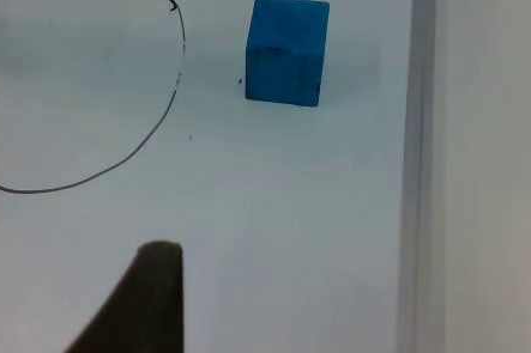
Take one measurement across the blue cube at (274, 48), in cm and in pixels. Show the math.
Actual span ≈ 4.6 cm
Opposite edges: (247, 46), (323, 54)
Span in pixels = √((323 − 247)² + (54 − 46)²) = 76 px
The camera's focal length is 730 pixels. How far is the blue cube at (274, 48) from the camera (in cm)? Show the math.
Depth = focal length × actual span / span in pixels = 730 × 4.6 / 76 = 44.2 cm
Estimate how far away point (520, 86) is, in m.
0.483
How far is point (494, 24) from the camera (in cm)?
52.2
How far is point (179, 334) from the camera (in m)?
0.109
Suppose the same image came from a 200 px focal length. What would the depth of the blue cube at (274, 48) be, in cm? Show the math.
Depth = focal length × actual span / span in pixels = 200 × 4.6 / 76 = 12.1 cm
